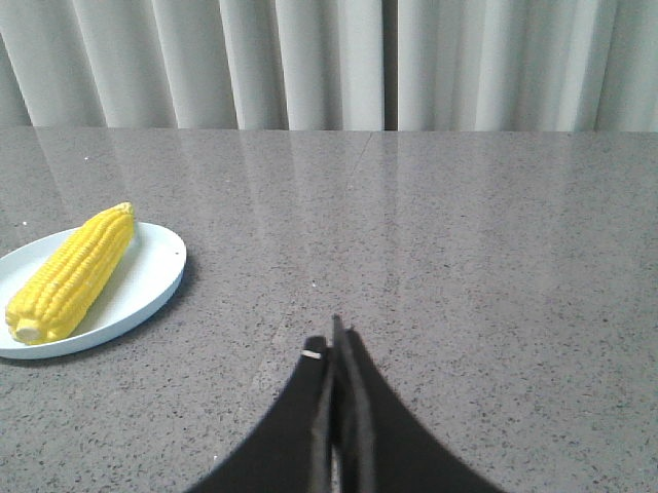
> Please report the distance between the lens and the spot at pixel <45, 349>.
Options: 36.3 centimeters | 57.1 centimeters | 89.6 centimeters | 23.1 centimeters
36.3 centimeters
> Give me the depth of the spot at pixel <424, 258>.
Options: 46.0 centimeters | 15.4 centimeters | 79.3 centimeters | 26.6 centimeters
46.0 centimeters
> Give me the range from the camera to the spot at pixel <540, 276>.
Options: 42.4 centimeters | 140.3 centimeters | 255.2 centimeters | 77.1 centimeters
42.4 centimeters
> From where this photo was taken, how far away is the spot at pixel <415, 24>?
Options: 34.1 centimeters | 16.7 centimeters | 69.7 centimeters
69.7 centimeters
